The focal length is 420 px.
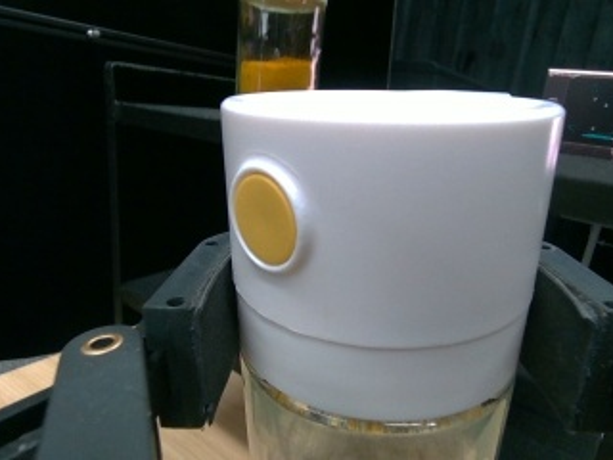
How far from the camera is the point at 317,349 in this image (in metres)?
0.066

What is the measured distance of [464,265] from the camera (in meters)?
0.059

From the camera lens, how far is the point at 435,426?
69 mm

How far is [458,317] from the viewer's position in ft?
0.203

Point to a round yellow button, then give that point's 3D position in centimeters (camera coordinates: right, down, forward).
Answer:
[267, 219], at (-0.6, -0.2, 6.4)

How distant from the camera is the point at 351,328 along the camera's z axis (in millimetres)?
62

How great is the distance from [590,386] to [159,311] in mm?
73

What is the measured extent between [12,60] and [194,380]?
1.055 metres

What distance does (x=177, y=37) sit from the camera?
113.7 cm

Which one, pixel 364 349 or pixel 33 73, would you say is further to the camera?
pixel 33 73

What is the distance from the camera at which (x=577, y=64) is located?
6.338 ft

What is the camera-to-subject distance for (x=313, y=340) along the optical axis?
66 mm

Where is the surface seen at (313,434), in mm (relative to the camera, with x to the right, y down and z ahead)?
(1, 35, 71)

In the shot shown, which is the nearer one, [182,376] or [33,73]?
[182,376]

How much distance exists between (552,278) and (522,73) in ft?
8.142

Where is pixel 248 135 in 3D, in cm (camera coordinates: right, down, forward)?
(-0.8, -1.4, 6.2)

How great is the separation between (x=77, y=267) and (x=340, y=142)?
1.148m

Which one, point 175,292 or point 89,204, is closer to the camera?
point 175,292
